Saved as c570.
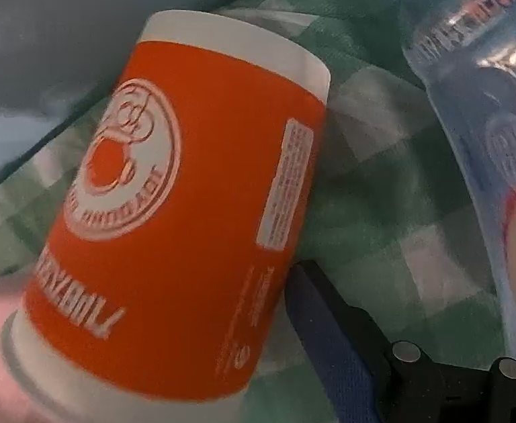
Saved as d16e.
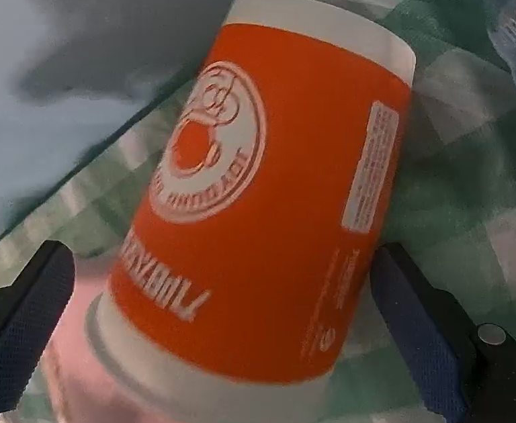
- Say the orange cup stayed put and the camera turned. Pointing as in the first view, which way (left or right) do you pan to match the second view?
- Left
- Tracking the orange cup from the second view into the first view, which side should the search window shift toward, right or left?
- Left
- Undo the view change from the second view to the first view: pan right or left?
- Left
